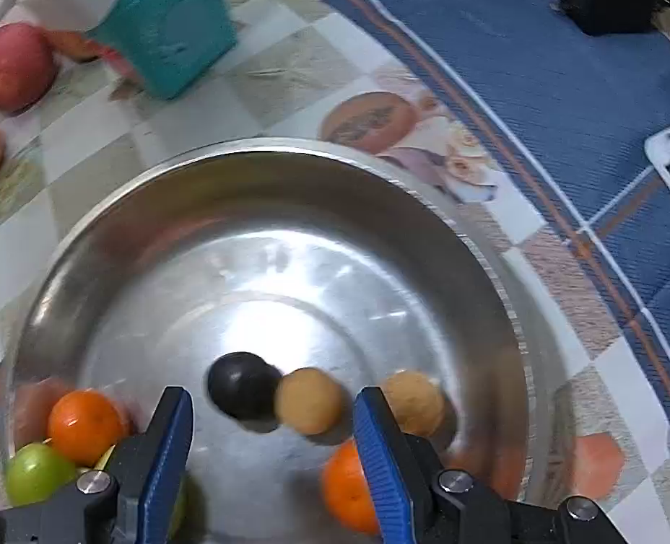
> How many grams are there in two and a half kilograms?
There are 2,500 grams in two and a half kilograms.
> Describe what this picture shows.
A gripper with two fingers reaches over a shiny metal bowl holding several round, fruit-like items, set on a patterned cloth next to a blue cloth.
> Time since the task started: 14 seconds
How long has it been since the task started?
14 seconds
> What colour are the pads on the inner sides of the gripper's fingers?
Blue
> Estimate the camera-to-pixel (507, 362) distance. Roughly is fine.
It's about 15 cm away.
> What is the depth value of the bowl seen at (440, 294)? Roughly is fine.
It's about 18 cm away.
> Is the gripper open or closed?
The gripper is open.
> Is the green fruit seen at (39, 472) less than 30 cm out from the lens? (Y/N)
Y.
